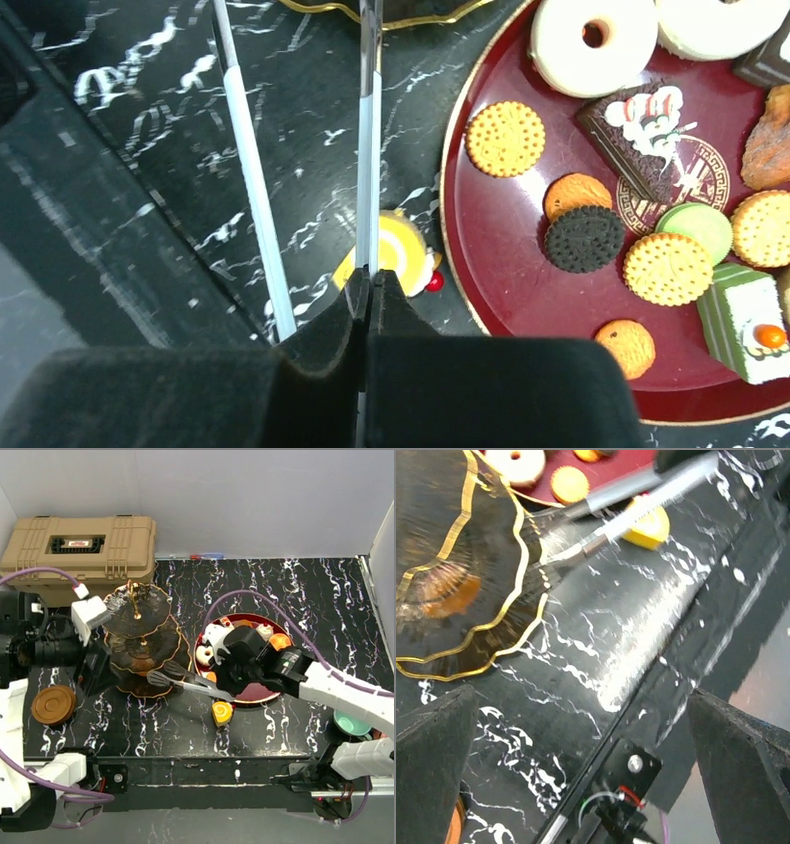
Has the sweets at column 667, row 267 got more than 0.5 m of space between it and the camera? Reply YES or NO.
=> NO
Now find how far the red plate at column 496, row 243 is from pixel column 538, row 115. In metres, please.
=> 0.087 m
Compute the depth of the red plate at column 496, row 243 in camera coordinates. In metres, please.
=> 0.282 m
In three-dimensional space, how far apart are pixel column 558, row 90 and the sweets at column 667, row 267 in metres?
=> 0.129 m
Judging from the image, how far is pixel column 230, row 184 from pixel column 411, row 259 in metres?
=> 0.141 m
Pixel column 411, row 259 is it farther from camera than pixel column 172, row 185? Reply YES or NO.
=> NO
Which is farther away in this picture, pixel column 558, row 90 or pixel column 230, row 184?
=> pixel column 230, row 184
